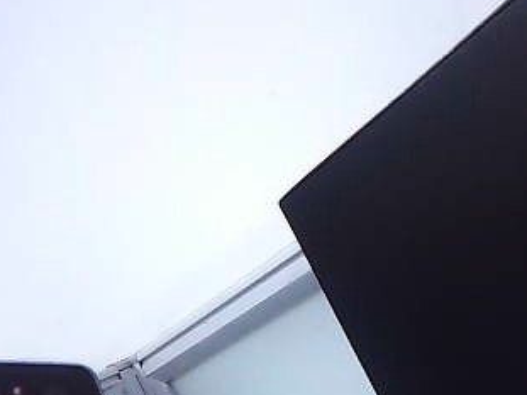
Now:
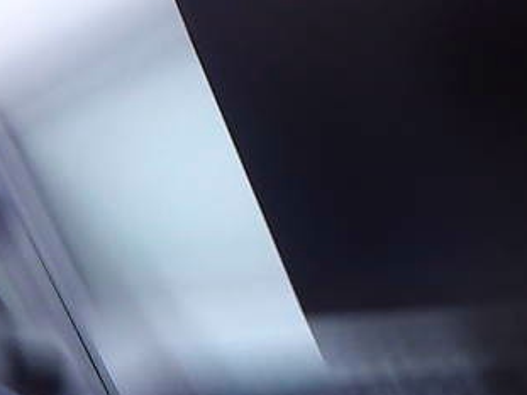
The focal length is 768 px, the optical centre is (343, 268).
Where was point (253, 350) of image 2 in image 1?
out of view
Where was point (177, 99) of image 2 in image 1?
[317, 344]
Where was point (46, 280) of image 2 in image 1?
out of view
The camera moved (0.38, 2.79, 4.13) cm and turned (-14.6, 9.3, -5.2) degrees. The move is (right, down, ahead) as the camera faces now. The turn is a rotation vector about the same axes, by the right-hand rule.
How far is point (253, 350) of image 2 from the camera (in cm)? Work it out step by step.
Same point in image 1: out of view, so can't triangulate
Estimated depth ~ 74.6 cm
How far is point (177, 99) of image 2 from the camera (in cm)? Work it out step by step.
Same point in image 1: (317, 344)
Lens distortion: small
Without the rotation = (317, 344) rotated by (14.6, -9.3, 5.2) degrees = (191, 138)
Disparity in y = 138 - 99 = 39 px
Pixels from centre = 138 - 268 = -130 px
Depth = (focal length * move down - pixels from centre * move ahead) / disparity = (768 * 2.79 - (-130) * 4.13) / 39 = (2142.72 - (-536.9)) / 39 = 2679.62 / 39 = 68.7 cm
